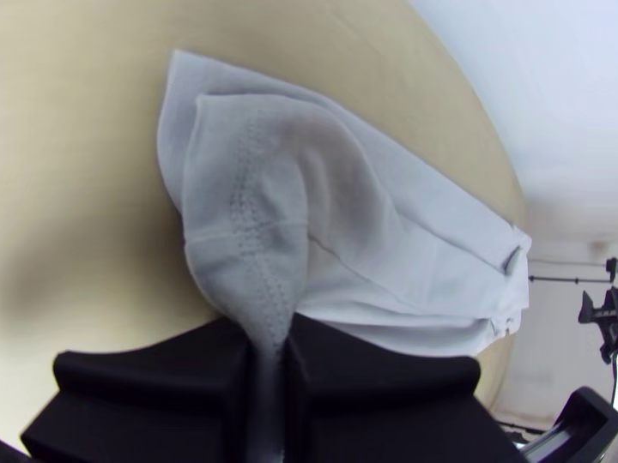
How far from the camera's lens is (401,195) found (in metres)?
0.185

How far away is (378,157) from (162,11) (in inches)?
5.40

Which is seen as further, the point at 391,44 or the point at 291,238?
the point at 391,44

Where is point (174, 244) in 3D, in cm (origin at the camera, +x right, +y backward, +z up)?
(-4.7, -9.6, -0.5)

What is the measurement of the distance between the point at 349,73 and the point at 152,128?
4.85 inches

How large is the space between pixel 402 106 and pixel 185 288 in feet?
0.626

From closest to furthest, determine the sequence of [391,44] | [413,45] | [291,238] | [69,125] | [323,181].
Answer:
[69,125] → [291,238] → [323,181] → [391,44] → [413,45]

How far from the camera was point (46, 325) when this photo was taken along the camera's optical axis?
64 millimetres

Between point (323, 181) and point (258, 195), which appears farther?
point (323, 181)

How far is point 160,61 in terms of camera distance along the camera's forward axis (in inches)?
3.52

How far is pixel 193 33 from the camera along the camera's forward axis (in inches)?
3.83

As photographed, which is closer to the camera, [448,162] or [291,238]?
[291,238]

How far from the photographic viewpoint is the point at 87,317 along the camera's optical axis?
7.5 cm

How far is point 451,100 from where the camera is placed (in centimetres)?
28.4

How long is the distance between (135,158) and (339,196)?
93mm

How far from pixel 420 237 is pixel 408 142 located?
68mm

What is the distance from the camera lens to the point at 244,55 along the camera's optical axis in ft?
0.373

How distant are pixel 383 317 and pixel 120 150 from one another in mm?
167

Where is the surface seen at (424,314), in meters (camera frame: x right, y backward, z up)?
(0.090, -0.209, -0.062)

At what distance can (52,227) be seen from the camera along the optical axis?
0.068m

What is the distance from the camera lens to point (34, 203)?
0.206 ft

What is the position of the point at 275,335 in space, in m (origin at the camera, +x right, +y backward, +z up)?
(-0.009, -0.082, -0.030)

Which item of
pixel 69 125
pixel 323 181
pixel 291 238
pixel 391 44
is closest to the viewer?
pixel 69 125
